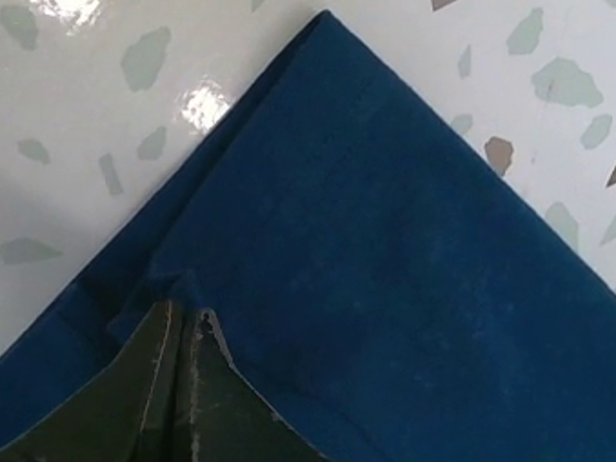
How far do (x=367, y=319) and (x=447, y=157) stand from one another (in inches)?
1.92

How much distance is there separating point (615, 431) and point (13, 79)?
202mm

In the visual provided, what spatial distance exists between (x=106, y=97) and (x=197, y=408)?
102mm

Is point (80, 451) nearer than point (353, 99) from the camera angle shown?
Yes

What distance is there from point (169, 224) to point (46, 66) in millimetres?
49

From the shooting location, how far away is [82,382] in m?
0.176

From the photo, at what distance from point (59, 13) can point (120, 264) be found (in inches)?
2.49

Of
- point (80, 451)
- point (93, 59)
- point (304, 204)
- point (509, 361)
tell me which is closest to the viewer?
point (80, 451)

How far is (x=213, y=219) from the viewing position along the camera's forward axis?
0.180 m

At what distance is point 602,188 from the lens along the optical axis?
0.214 m

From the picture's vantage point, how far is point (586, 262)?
0.216 meters

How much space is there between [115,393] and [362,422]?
122mm

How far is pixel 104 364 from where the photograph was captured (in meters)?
0.177

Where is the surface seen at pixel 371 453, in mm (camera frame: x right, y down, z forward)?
(17, 63, 207)

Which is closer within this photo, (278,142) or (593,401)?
(278,142)

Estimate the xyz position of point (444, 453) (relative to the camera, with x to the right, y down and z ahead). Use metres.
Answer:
(0.039, 0.065, 0.214)

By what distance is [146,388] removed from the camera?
9.7 cm

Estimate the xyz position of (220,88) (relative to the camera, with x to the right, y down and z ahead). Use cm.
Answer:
(-2.2, -3.6, 17.7)

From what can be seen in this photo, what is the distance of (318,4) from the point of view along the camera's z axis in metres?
0.180

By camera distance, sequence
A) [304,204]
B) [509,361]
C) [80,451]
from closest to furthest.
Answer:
[80,451], [304,204], [509,361]

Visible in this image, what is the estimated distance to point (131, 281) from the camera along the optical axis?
0.581 ft

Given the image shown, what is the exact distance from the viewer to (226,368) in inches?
4.23

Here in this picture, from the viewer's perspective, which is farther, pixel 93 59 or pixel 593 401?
pixel 593 401
